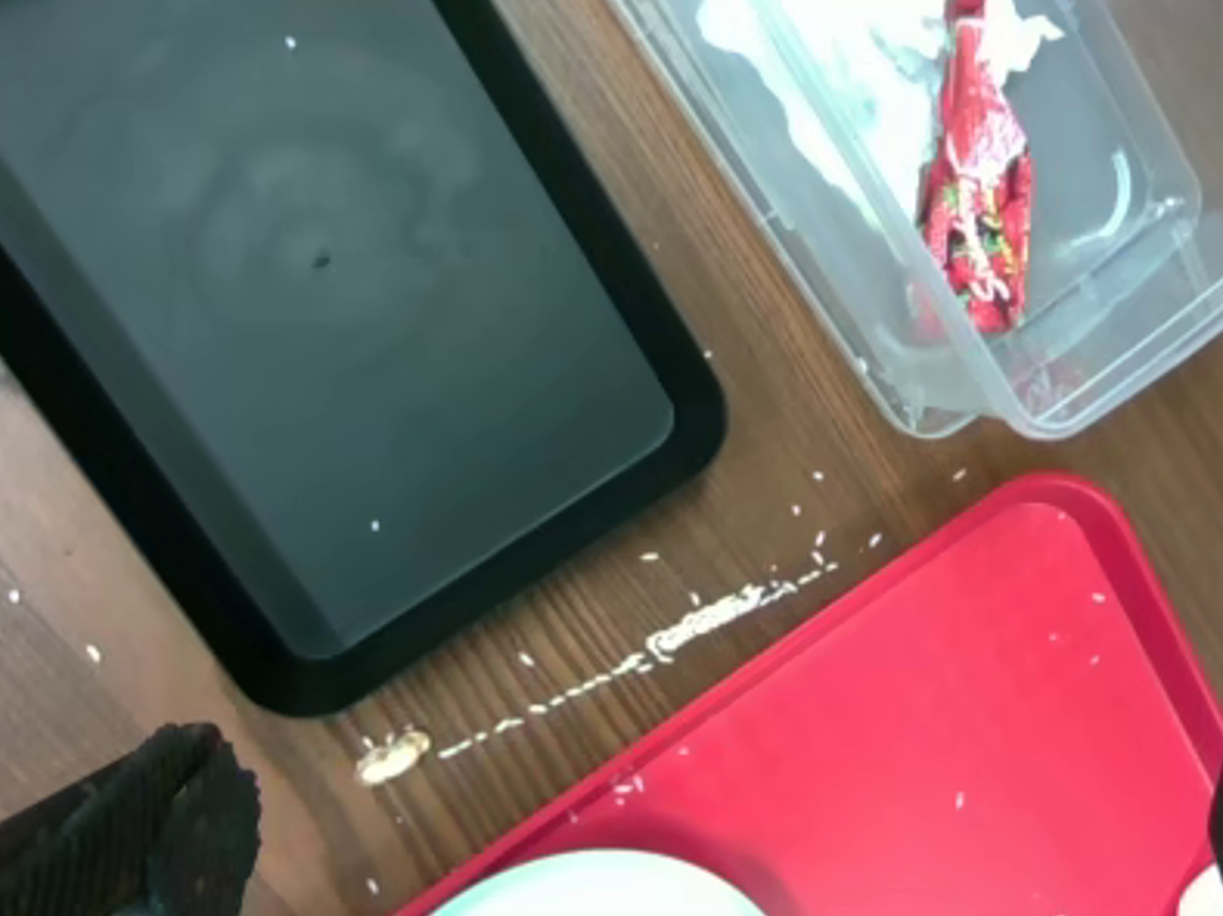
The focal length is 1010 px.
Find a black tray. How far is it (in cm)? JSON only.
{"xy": [259, 218], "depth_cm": 35.2}
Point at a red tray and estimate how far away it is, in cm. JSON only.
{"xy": [935, 777], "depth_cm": 43.1}
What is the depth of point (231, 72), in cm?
34.9
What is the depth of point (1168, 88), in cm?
44.0
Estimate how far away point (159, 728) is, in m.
0.345
